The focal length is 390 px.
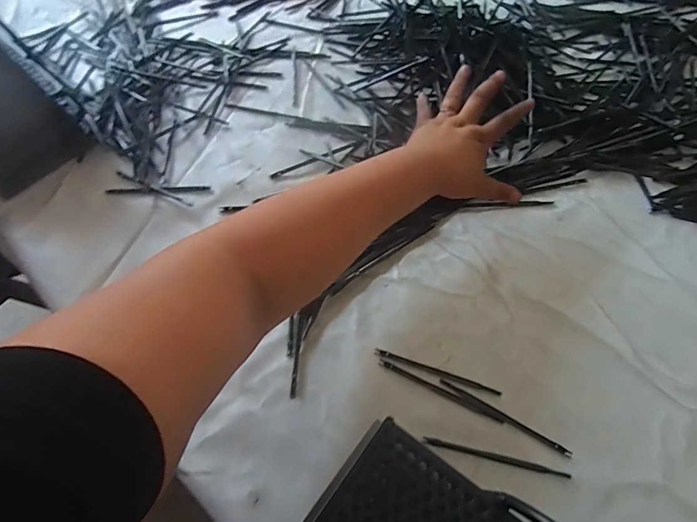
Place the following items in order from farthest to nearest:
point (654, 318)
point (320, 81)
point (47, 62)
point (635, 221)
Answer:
point (47, 62)
point (320, 81)
point (635, 221)
point (654, 318)

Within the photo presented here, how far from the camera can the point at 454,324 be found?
41.6 cm

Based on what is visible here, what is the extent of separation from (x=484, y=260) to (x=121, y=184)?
480 millimetres

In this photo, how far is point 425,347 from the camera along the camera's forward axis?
409 millimetres

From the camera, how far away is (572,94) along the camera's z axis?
564mm

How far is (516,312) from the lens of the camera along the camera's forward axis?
0.410m

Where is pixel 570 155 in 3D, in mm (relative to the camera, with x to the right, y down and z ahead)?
(303, -144, 498)

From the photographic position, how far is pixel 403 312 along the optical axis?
43.2 centimetres

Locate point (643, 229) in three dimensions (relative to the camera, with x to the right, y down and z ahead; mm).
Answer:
(362, -39, 438)

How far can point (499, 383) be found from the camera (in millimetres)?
377

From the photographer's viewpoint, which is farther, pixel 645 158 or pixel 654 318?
pixel 645 158

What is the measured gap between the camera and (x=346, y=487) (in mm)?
292

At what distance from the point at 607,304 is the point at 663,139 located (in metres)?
0.274

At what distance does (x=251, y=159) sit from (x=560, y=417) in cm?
49.0

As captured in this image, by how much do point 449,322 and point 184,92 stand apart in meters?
0.523

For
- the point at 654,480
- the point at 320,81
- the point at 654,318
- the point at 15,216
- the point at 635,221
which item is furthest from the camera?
the point at 320,81

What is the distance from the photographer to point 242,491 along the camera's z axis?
14.40 inches

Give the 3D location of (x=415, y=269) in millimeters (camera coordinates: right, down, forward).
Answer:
(83, 10, 458)

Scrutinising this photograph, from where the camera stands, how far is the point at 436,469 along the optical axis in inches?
11.05

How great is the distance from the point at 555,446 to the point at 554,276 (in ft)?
0.592

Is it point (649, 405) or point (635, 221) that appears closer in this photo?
point (649, 405)

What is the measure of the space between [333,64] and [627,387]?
1.986 ft

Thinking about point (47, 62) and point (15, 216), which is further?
point (47, 62)
